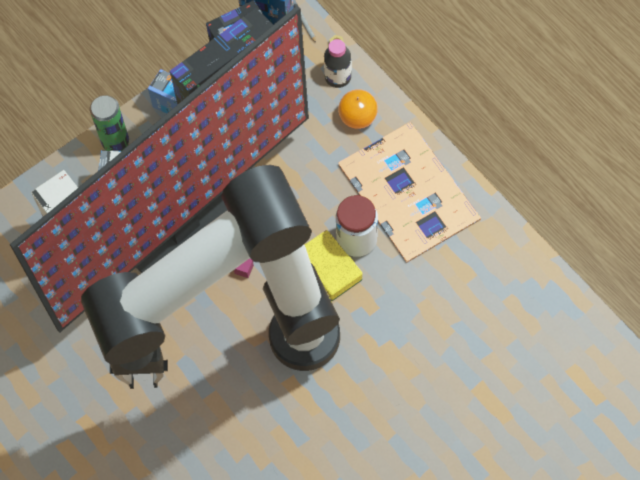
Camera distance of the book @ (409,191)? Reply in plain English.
Seen from the camera, the book @ (409,191) lies at a depth of 2.67 meters.
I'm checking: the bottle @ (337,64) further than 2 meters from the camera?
Yes.
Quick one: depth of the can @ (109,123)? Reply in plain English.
Looking through the camera, the can @ (109,123) is about 2.63 meters away.
